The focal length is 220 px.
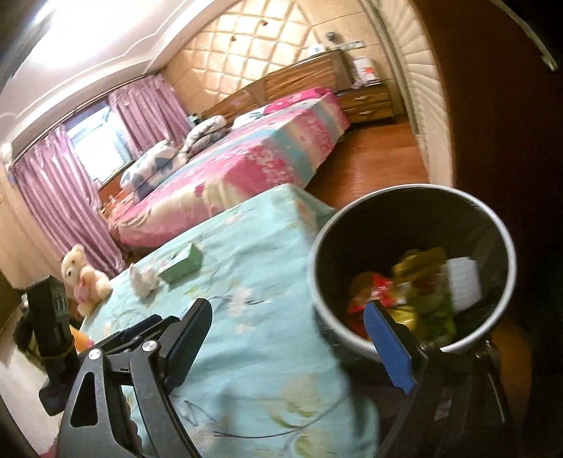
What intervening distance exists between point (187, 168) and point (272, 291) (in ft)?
4.452

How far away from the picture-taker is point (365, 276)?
0.234 m

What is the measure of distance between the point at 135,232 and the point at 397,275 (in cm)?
160.8

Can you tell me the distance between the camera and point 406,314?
151 mm

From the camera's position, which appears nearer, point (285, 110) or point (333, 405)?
point (333, 405)

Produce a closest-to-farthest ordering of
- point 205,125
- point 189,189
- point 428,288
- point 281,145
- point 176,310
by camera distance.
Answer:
point 428,288 → point 176,310 → point 189,189 → point 281,145 → point 205,125

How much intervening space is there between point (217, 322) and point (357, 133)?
6.967ft

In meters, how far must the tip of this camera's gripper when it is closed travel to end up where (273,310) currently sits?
0.093

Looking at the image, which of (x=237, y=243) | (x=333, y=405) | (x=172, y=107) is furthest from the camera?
(x=172, y=107)

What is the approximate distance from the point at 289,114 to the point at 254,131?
28.0cm

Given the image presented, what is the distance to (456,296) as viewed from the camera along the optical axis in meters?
0.156

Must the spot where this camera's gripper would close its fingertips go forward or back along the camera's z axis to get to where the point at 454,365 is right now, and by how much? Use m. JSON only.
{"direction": "back", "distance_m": 0.074}

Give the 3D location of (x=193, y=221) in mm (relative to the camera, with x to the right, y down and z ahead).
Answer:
(-379, -95, 849)

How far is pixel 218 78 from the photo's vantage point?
2157 mm

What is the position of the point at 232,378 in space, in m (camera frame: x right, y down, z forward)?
(-0.049, 0.125, 0.174)

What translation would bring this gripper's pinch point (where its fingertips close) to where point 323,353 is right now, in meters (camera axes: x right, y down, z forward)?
(0.029, 0.051, 0.032)

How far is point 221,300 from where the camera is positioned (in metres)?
0.260

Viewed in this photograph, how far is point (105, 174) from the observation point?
209.1 centimetres

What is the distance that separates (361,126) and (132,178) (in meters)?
2.147

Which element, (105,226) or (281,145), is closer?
(281,145)

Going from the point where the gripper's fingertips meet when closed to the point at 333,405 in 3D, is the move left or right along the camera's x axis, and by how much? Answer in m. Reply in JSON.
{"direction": "right", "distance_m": 0.034}

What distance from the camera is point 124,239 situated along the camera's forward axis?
1.513 m

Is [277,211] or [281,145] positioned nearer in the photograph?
[277,211]

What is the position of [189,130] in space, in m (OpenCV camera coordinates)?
(-1.436, -1.700, 2.735)

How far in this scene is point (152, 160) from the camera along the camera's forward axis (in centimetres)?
144.6

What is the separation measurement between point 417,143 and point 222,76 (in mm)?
2438

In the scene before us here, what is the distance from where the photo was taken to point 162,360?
0.205 feet
